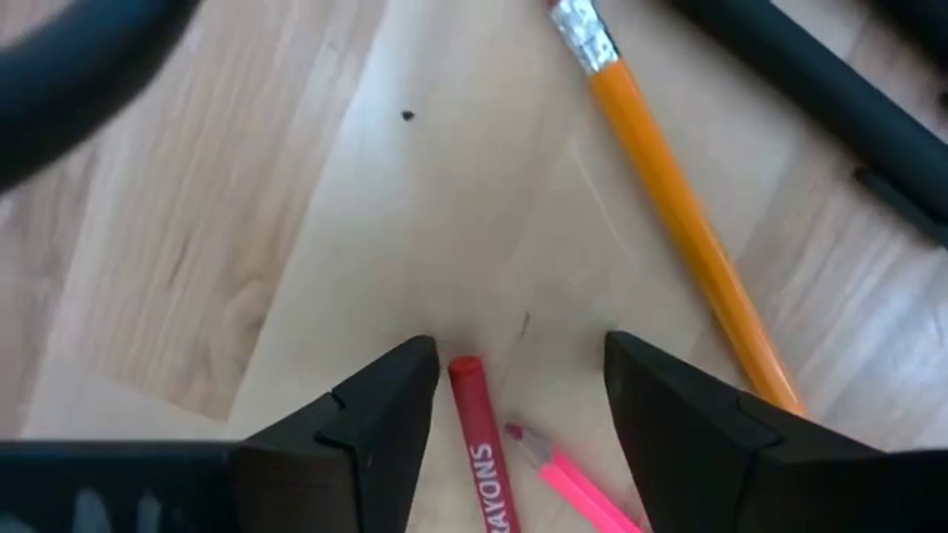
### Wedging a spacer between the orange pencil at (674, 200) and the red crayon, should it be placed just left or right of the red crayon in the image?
Right

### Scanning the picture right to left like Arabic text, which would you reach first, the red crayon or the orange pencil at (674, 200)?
The orange pencil

